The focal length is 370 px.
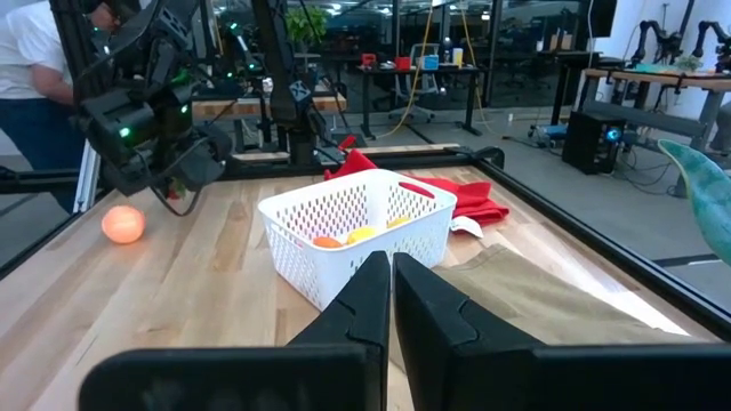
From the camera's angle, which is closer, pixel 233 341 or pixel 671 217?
pixel 233 341

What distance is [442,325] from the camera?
0.064 metres

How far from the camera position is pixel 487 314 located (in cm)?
6.8

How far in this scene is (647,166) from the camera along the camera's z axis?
337.2 centimetres

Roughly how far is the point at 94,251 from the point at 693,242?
9.107 ft

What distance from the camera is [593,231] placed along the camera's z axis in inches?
19.92

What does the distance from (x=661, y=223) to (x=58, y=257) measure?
294.5 cm

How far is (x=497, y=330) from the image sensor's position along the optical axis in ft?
0.204

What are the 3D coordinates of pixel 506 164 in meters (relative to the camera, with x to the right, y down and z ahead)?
(1.311, -0.363, 3.412)

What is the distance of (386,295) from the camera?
0.258 feet

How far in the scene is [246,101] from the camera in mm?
1634

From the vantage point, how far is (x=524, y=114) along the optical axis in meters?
4.479

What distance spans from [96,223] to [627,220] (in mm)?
2768

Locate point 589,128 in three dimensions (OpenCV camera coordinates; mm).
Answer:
(1941, -652, 3166)

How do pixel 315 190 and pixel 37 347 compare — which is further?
pixel 315 190

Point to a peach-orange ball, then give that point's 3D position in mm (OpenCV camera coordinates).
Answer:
(123,224), at (-320, 27, 491)

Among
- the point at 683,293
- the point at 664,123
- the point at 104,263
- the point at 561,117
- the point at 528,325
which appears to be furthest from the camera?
the point at 561,117

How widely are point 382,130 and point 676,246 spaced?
2.641 m
